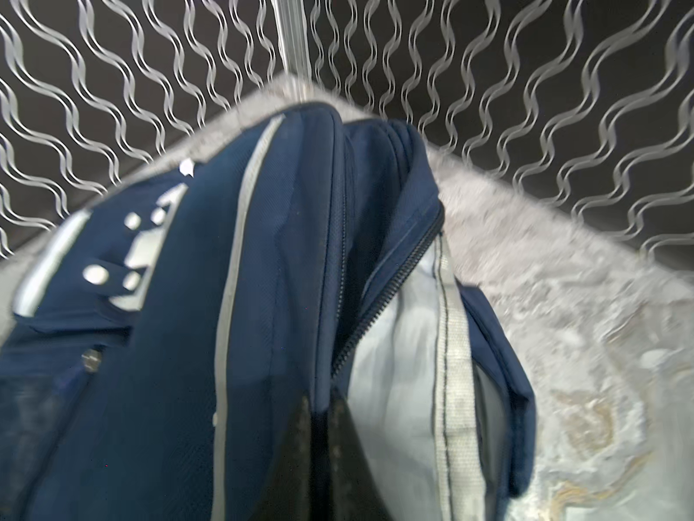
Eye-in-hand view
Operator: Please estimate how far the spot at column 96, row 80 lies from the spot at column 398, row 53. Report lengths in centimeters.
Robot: approx 41.4 cm
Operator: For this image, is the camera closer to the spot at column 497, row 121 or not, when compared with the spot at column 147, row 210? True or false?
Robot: False
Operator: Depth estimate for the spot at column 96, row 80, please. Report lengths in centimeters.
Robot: Looks like 33.9 cm.
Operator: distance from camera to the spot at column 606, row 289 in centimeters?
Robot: Depth: 33.8 cm.
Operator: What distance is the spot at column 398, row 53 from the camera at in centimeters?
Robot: Depth: 44.0 cm.
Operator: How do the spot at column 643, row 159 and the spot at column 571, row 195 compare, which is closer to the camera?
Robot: The spot at column 643, row 159 is closer.
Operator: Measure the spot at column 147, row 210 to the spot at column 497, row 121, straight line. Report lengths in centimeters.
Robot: Around 46.4 cm, point to point.
